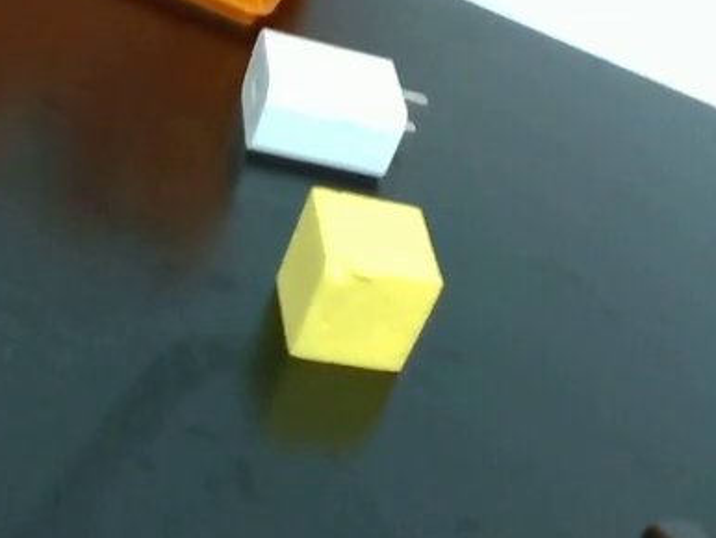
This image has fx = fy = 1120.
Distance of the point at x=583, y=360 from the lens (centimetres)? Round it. 38
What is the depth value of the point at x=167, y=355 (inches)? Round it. 12
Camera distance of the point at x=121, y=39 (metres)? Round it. 0.44
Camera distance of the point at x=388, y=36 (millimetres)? 526
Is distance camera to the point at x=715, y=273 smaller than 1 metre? Yes.
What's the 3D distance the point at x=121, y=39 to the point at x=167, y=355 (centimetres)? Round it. 17
